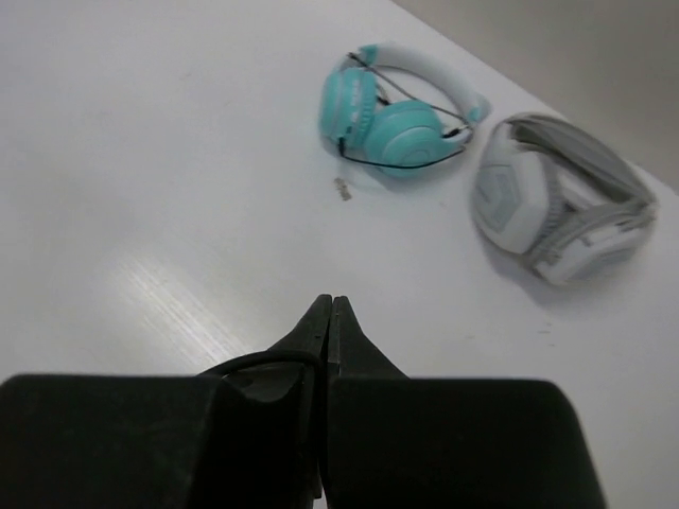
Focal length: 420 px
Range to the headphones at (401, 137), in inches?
16.4 in.

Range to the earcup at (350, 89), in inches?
16.6 in.

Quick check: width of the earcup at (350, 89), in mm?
58 mm.

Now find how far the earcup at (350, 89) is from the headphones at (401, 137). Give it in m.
0.072 m.

